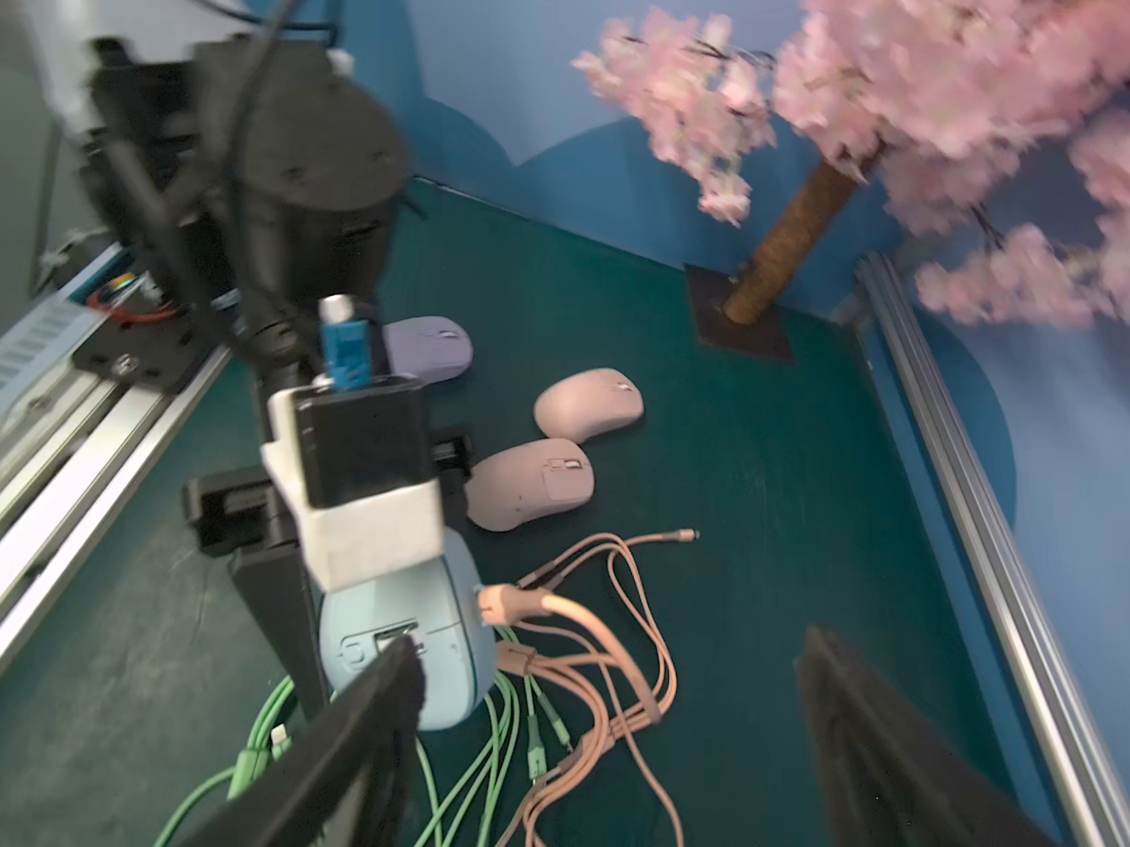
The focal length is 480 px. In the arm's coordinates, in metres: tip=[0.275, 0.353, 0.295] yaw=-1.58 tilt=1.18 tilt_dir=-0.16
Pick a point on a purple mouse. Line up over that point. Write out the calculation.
Purple mouse: at (428, 345)
Where the gripper would land: (446, 767)
Gap right in the image: about -0.082 m
Gap up in the image: about 0.290 m
Image right, in the arm's axes = (cos(yaw), sin(yaw)) = (cos(-1.58), sin(-1.58)) = (-0.009, -1.000)
Image up, in the arm's axes = (-sin(yaw), cos(yaw)) = (1.000, -0.009)
Move = gap right * image right + gap up * image up = -0.082 * (-0.009, -1.000) + 0.290 * (1.000, -0.009) = (0.291, 0.079) m
New position = tip + move = (0.275, 0.353) + (0.291, 0.079) = (0.566, 0.432) m
Length of the move = sqrt(0.291^2 + 0.079^2) = 0.302 m
Lined up to begin with (within 0.02 m)? 0.302 >= 0.02, so no
